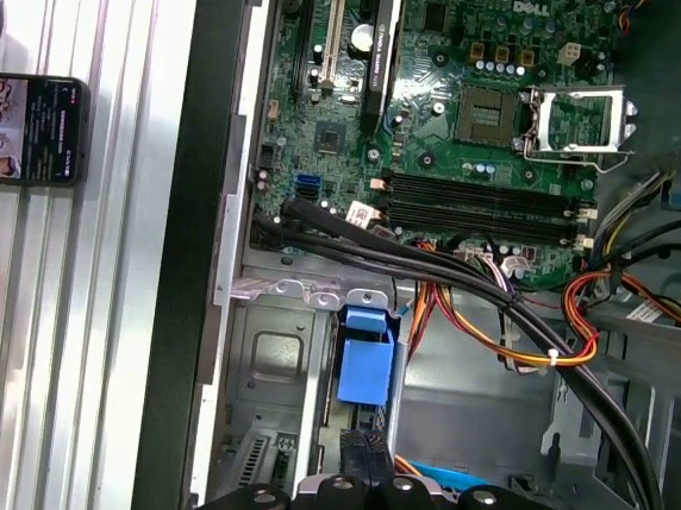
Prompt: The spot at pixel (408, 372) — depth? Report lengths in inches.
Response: It's about 14.0 in away.

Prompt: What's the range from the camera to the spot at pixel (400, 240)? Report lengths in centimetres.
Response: 33.5 cm from the camera.

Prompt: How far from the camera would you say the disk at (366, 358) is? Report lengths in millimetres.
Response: The camera is 197 mm from the disk at (366, 358).

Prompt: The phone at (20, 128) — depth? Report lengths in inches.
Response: 13.3 in or so.

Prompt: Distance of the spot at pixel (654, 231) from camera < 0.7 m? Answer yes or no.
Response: Yes.

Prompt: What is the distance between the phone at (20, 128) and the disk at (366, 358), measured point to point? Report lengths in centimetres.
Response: The distance is about 31.2 cm.

